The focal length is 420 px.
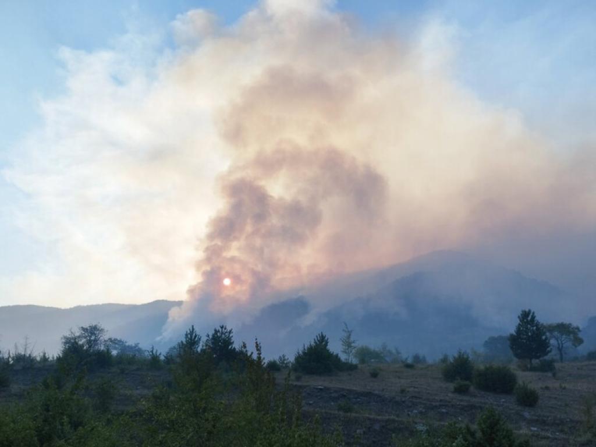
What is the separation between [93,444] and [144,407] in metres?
2.01

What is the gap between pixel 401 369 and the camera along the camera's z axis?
39188 millimetres

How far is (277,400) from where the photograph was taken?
9086 millimetres

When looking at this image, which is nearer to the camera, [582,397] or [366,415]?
[366,415]

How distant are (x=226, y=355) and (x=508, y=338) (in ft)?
94.4

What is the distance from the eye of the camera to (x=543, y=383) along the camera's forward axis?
31.2 meters

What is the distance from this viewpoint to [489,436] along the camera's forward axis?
832cm

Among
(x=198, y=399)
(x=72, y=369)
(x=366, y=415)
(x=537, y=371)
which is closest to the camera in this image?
(x=198, y=399)

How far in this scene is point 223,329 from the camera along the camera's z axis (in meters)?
35.2

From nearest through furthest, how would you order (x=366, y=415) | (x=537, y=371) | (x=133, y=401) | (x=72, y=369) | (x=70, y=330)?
1. (x=366, y=415)
2. (x=133, y=401)
3. (x=72, y=369)
4. (x=537, y=371)
5. (x=70, y=330)

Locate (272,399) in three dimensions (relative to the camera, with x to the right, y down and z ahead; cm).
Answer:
(-59, 409, 985)

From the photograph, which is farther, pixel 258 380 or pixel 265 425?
pixel 258 380

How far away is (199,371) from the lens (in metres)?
16.5

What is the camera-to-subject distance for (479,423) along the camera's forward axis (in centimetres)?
845

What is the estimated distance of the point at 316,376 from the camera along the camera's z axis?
3194 centimetres

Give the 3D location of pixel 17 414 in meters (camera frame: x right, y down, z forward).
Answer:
(-7.95, 5.41, 12.04)

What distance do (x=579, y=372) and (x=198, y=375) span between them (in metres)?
36.8

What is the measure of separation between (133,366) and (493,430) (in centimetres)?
3334

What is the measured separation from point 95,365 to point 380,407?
24527 millimetres

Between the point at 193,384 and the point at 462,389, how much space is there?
18.4 meters

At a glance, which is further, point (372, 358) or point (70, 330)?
point (372, 358)

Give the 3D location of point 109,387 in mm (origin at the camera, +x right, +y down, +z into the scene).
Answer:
(-8892, 7738, 20031)

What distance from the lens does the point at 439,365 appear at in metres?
40.2
